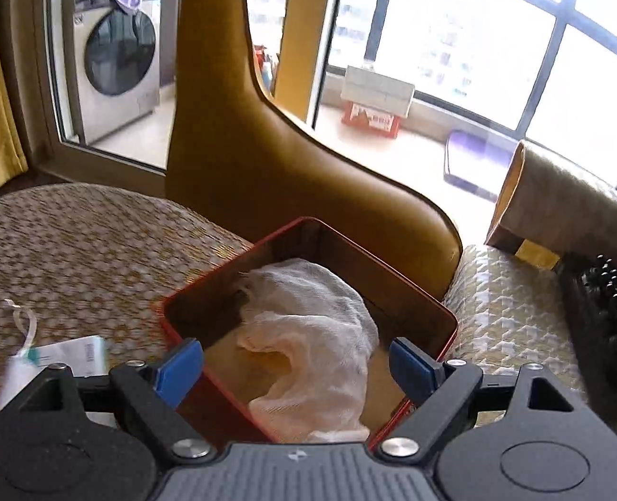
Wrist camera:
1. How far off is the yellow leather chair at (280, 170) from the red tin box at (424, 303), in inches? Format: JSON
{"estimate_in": 15.5}
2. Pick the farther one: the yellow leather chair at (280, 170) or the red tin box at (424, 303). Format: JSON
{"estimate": "yellow leather chair"}
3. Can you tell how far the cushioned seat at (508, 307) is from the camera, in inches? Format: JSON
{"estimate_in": 18.2}
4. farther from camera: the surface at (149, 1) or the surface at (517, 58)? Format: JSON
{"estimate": "surface at (517, 58)"}
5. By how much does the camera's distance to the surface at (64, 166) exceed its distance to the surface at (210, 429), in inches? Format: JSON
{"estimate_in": 38.2}
